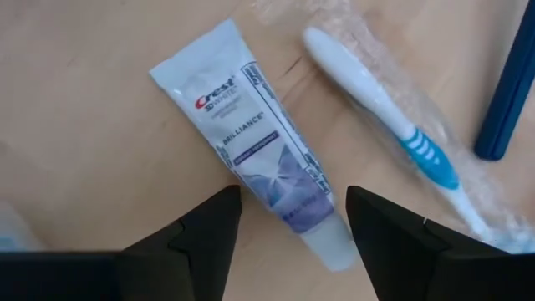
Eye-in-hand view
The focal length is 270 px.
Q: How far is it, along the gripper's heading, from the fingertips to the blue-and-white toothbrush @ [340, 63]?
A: 16 millimetres
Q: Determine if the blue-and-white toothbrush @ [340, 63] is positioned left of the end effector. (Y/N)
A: N
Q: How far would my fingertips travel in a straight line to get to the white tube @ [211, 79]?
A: 56 millimetres
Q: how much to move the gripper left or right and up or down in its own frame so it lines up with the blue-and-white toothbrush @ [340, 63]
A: right: 18 millimetres, up: 52 millimetres
